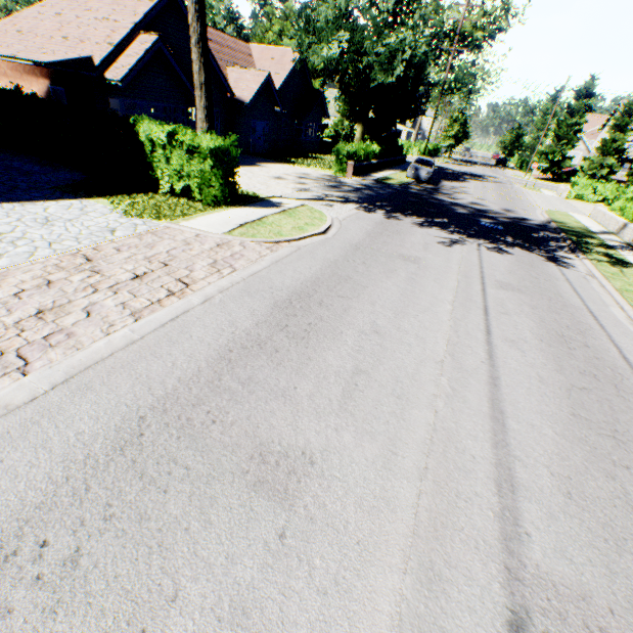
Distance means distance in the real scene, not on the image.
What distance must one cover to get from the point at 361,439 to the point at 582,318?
24.3 feet

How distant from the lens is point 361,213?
14033mm

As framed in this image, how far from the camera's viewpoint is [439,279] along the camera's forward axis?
8.84 meters

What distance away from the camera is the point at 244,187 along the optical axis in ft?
49.5

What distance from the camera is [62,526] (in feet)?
9.09

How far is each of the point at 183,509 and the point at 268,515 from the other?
78 cm

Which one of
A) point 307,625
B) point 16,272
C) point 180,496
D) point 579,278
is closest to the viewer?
point 307,625

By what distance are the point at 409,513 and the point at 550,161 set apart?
58.2m

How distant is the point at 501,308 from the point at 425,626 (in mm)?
6917

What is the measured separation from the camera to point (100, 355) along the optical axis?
4551mm

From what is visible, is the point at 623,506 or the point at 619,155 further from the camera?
the point at 619,155

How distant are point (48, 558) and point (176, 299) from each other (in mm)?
4178

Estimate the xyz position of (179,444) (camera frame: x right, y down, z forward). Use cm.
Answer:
(-150, 140, 358)

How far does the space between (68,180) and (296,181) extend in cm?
1042

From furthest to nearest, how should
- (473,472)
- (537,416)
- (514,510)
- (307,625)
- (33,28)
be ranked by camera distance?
(33,28) → (537,416) → (473,472) → (514,510) → (307,625)

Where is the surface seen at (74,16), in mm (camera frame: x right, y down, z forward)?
(-12430, -15364, 17094)

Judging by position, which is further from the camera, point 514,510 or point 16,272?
point 16,272

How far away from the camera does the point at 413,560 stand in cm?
292

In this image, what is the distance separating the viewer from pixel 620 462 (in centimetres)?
423

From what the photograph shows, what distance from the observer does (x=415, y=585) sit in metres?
2.76

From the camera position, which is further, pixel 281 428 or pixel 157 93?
pixel 157 93

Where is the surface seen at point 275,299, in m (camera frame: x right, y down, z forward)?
(-0.82, -0.35, 6.60)

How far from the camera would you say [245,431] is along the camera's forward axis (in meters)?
3.85
